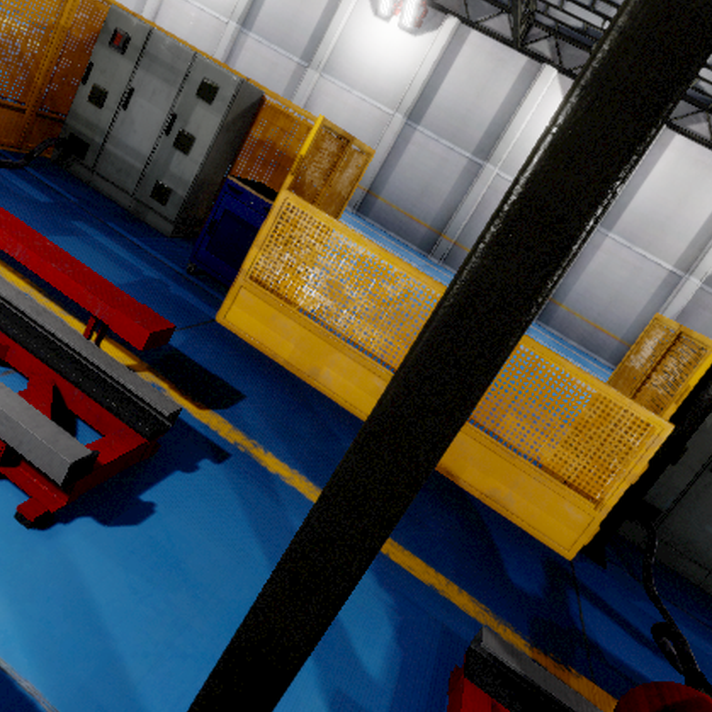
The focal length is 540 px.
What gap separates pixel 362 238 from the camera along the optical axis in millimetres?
4898

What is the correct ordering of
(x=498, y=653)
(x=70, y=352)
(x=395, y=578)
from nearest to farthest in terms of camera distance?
(x=498, y=653) < (x=70, y=352) < (x=395, y=578)

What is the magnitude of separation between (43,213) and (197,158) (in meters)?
1.90

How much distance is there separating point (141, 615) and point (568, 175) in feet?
7.98

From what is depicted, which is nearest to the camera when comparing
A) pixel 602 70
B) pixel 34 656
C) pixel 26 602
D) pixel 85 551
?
pixel 602 70

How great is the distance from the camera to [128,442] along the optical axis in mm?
2988

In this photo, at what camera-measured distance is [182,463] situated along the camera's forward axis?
343 centimetres

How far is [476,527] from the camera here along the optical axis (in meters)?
4.63

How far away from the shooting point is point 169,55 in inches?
253

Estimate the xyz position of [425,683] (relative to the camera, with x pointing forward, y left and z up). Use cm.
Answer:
(296, -36, -166)

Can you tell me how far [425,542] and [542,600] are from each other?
101 centimetres

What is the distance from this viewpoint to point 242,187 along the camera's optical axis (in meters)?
5.79

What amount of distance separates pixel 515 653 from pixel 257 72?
23.1 meters

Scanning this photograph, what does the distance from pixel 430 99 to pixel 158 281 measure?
17308 mm

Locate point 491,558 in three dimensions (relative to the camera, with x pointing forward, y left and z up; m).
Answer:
(4.34, -1.05, -1.53)

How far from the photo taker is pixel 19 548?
2.44 metres

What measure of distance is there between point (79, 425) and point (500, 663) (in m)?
2.64

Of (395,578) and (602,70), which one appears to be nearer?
(602,70)

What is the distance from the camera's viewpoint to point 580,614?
4308 millimetres

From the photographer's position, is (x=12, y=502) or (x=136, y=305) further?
(x=136, y=305)

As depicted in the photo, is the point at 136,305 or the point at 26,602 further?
the point at 136,305

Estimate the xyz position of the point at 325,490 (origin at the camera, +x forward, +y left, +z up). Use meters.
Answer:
(1.40, 0.08, -0.33)

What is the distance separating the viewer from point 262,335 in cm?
540
